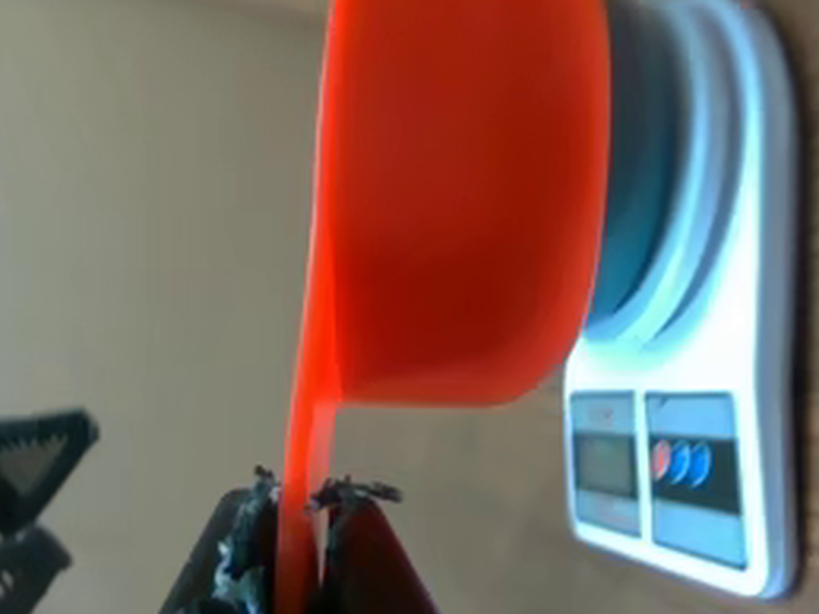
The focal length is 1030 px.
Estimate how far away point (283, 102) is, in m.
1.220
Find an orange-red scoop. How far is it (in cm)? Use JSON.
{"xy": [466, 68], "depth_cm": 10.2}
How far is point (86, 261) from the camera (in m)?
1.159
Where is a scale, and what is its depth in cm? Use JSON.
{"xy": [684, 501], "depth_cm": 35.8}
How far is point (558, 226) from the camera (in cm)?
10.3
